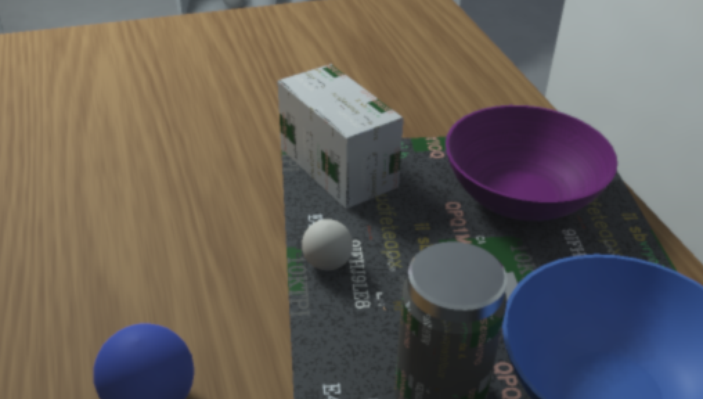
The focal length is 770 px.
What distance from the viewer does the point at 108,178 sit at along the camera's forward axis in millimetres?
756

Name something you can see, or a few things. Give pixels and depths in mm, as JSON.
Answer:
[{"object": "ball", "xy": [327, 244], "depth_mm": 626}, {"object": "bowl", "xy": [529, 161], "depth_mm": 771}]

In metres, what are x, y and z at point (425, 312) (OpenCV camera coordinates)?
(0.045, 0.068, 0.464)

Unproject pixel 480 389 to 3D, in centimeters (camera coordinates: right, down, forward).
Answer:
(8.6, 12.7, 50.7)

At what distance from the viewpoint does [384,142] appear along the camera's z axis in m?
0.702

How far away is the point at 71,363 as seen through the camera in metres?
0.573

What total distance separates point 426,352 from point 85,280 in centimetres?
31.6

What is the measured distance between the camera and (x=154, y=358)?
49.9 cm

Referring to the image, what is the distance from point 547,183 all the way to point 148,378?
1.418ft

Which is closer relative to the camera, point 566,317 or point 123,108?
point 566,317

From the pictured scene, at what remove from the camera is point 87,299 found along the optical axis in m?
0.625

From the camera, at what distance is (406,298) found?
1.579ft

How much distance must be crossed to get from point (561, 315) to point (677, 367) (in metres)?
0.091

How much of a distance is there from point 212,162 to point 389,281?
0.793 ft

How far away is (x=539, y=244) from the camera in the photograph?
2.249ft

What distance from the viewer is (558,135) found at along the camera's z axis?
2.508 feet
